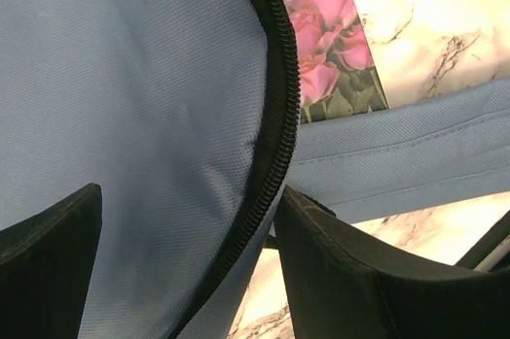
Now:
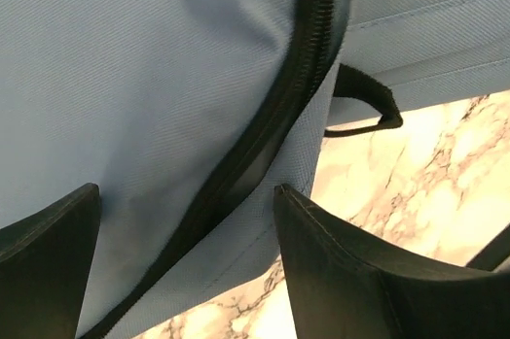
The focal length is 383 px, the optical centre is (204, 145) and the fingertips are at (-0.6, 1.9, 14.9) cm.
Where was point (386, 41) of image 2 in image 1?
[329, 173]
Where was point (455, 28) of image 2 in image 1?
[381, 167]
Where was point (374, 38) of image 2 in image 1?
[319, 171]
